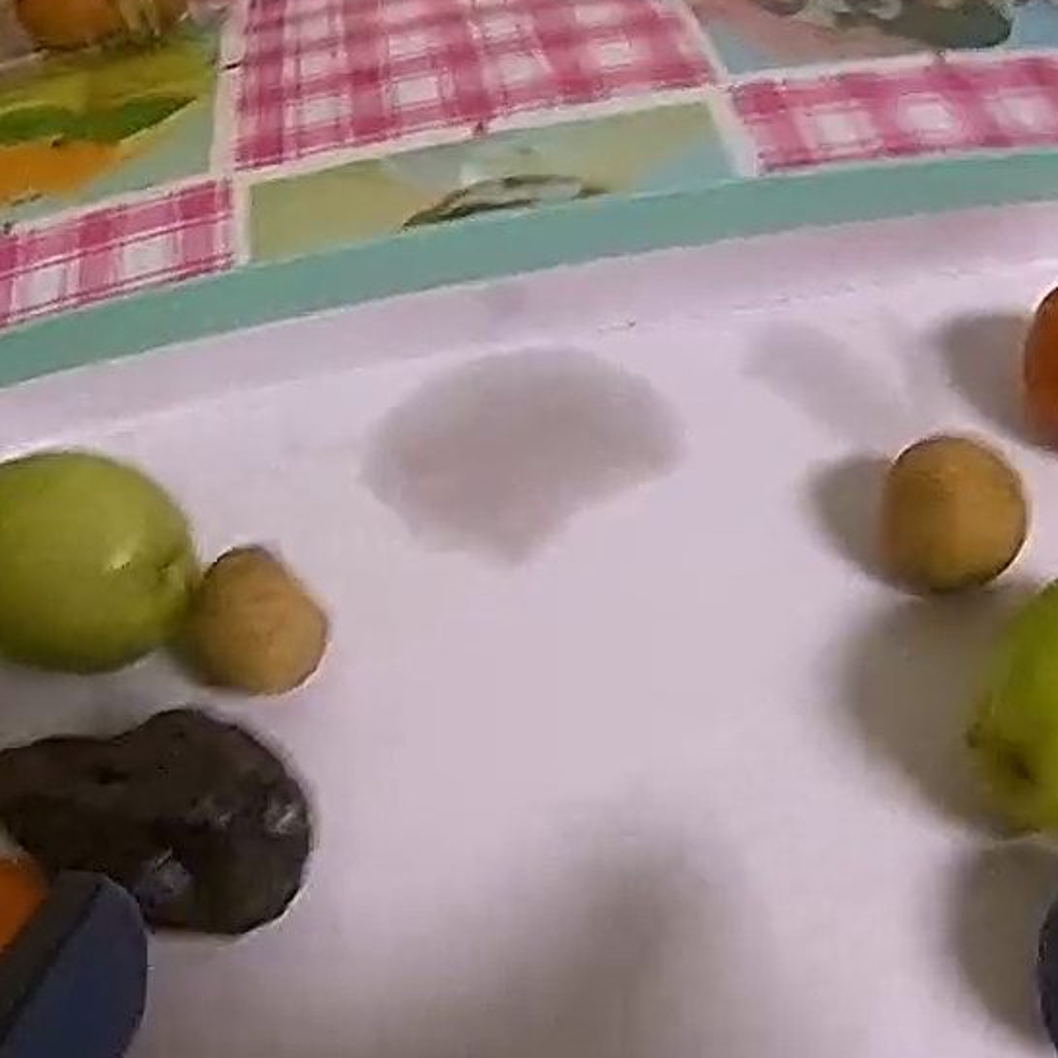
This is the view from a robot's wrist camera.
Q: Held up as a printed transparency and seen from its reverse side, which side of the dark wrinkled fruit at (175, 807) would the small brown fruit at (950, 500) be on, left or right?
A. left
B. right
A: A.
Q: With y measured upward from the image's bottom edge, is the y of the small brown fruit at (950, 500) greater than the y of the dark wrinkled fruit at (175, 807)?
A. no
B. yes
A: B.
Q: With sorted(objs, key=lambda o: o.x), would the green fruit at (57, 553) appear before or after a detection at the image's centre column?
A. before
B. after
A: A.
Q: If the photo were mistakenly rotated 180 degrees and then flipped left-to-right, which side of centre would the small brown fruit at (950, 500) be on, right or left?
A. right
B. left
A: A.
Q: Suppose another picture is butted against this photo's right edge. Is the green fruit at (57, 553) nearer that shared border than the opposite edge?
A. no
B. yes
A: A.
